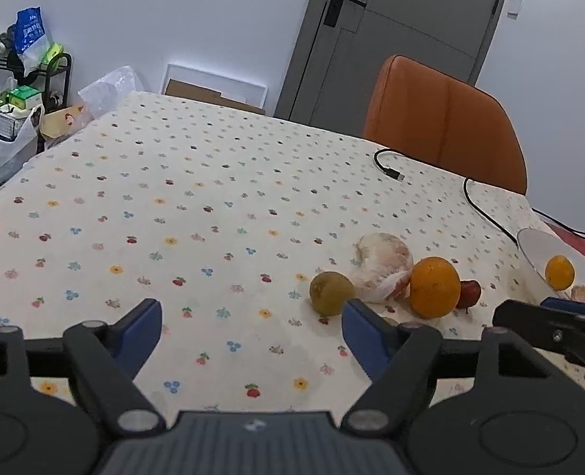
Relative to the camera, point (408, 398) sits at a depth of 7.0 cm.
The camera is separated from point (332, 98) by 170.4 cm.
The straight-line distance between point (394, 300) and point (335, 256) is 5.7 cm.
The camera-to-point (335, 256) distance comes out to 30.0 cm.
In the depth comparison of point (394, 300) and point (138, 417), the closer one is point (138, 417).
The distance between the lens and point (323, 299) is 23.1 cm.
